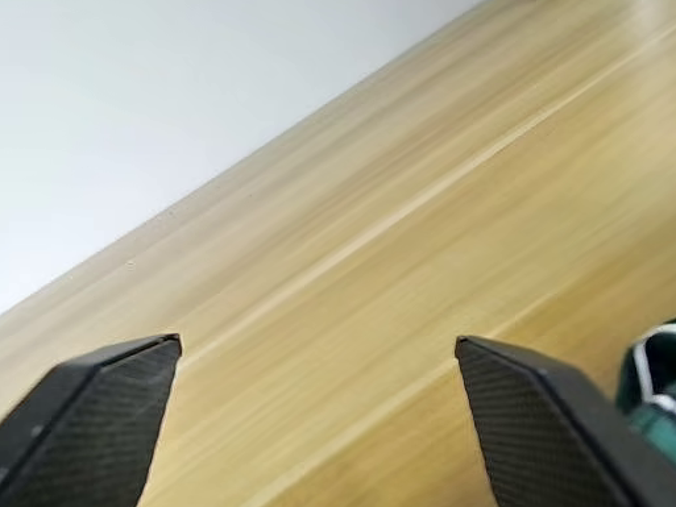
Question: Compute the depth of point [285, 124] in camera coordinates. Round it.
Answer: 57 centimeters

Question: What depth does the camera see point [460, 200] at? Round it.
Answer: 27 centimeters

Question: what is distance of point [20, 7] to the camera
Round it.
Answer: 42 centimeters

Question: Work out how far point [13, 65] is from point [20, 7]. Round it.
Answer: 6 centimeters

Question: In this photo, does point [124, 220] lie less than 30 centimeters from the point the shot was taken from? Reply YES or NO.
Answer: NO

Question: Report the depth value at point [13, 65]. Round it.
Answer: 43 centimeters

